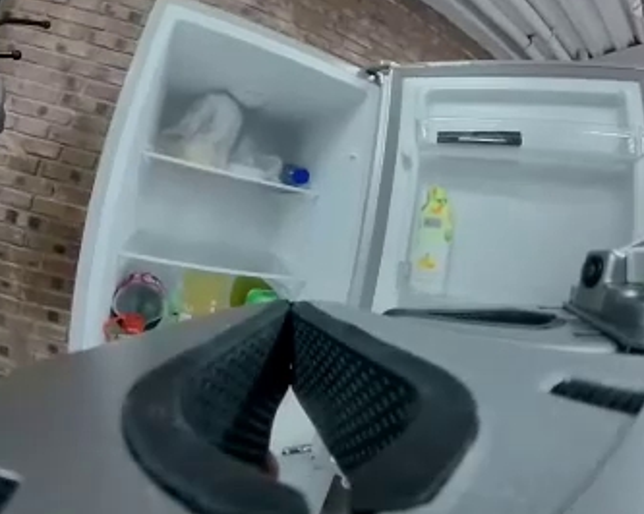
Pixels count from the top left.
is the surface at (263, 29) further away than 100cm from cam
no
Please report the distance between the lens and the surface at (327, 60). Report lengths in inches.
19in
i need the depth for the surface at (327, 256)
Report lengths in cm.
66cm
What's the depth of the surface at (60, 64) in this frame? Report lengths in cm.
59cm
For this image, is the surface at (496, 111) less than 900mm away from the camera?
yes
